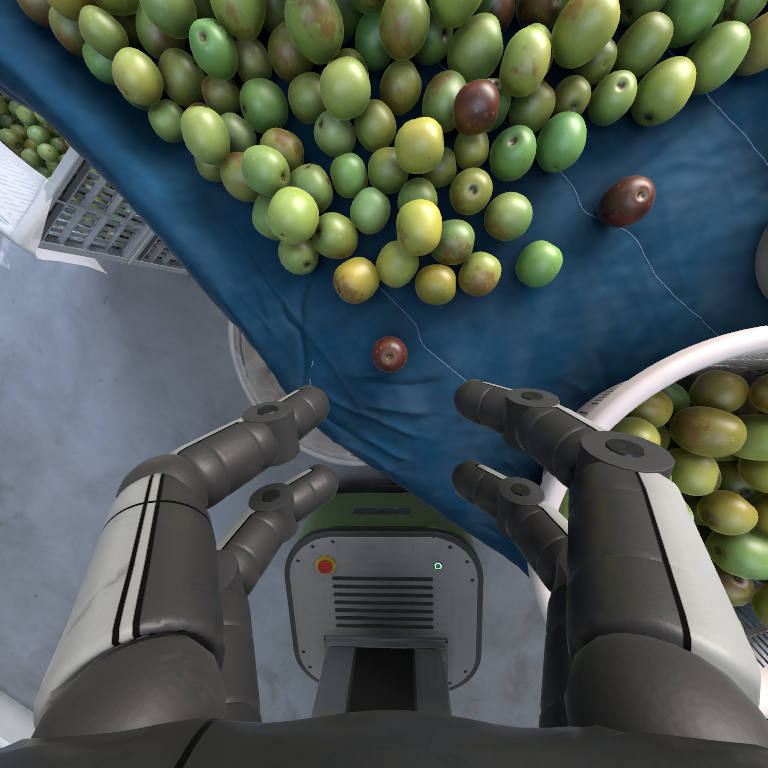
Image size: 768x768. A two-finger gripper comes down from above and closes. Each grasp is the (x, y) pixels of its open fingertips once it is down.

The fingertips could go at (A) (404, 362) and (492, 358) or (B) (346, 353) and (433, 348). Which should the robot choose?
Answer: B

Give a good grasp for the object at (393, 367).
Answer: [[362, 341], [418, 361]]

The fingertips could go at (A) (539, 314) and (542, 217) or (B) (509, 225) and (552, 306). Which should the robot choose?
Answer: A

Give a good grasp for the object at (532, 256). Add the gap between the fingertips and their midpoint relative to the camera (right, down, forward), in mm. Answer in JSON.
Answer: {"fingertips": [[503, 313], [559, 218]], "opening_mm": 77, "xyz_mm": [112, -89, 244]}

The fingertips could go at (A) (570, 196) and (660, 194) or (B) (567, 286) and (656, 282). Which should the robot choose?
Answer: A

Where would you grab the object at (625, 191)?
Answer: [[601, 173], [625, 243]]

